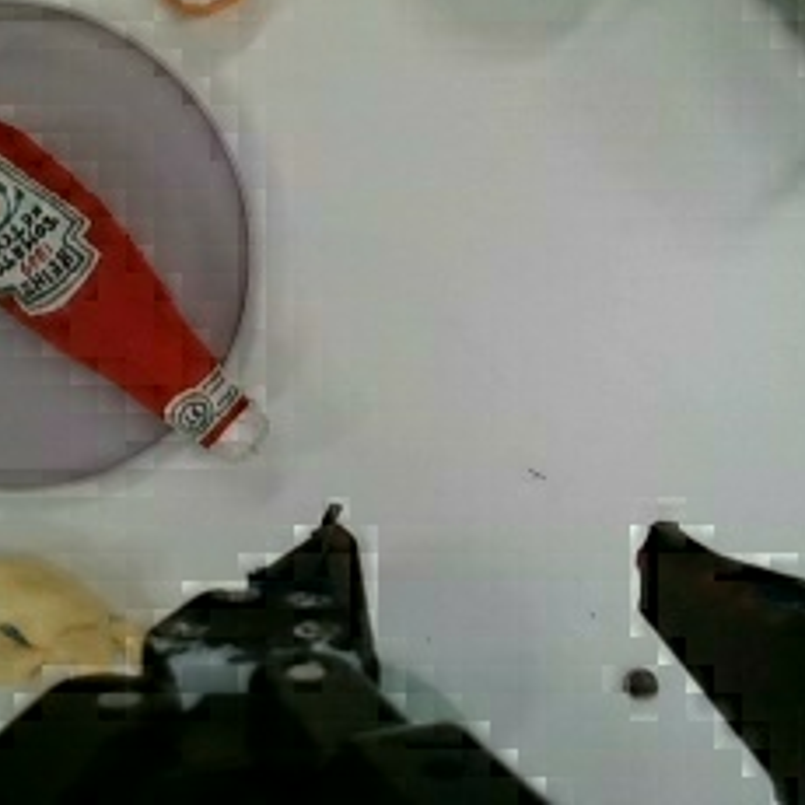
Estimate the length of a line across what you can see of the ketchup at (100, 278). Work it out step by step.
Actual span ~ 6.2 cm
Edge pixels: (47, 337), (132, 244)
Span in pixels = sqrt((132 - 47)**2 + (337 - 244)**2) = 126 px
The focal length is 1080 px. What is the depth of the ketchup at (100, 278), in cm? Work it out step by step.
Distance = focal length * actual span / span in pixels = 1080 * 6.2 / 126 = 53.1 cm
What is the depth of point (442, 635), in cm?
56.3
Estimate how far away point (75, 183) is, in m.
0.539
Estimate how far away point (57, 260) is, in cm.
52.0
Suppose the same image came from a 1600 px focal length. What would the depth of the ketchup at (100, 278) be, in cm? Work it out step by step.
Distance = focal length * actual span / span in pixels = 1600 * 6.2 / 126 = 78.7 cm
